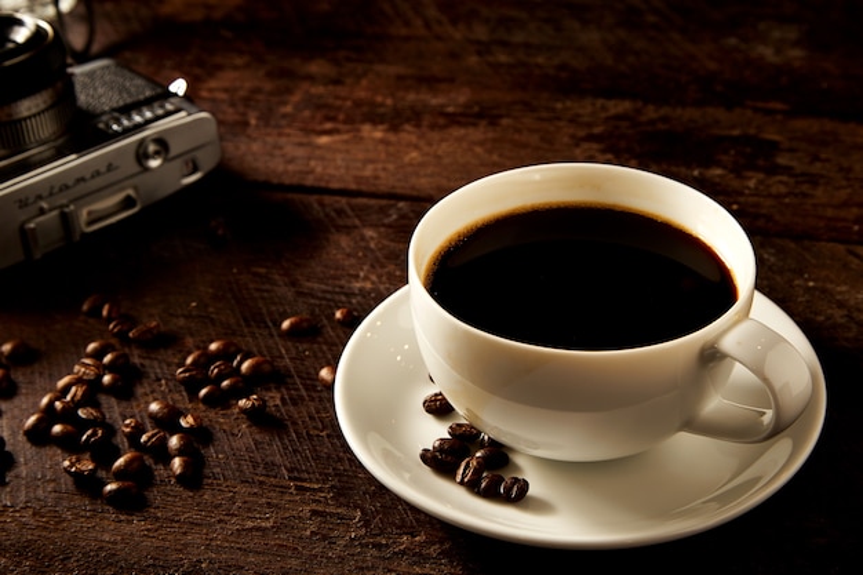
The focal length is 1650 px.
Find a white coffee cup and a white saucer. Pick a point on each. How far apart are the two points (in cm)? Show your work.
White coffee cup: at (604, 378), depth ≈ 45.7 cm
White saucer: at (561, 490), depth ≈ 48.6 cm
Difference across the image ≈ 3.6 cm
Depth difference = 48.6 - 45.7 = 2.9 cm
Straight-line distance = sqrt(difference across the image^2 + depth difference^2) = sqrt(3.6^2 + 2.9^2) = 4.6 cm
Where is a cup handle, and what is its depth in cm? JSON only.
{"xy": [771, 375], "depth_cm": 45.6}
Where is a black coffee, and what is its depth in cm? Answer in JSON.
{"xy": [581, 279], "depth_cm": 51.4}
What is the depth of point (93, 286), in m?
0.63
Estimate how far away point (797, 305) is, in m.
0.60
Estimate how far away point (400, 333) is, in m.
0.55
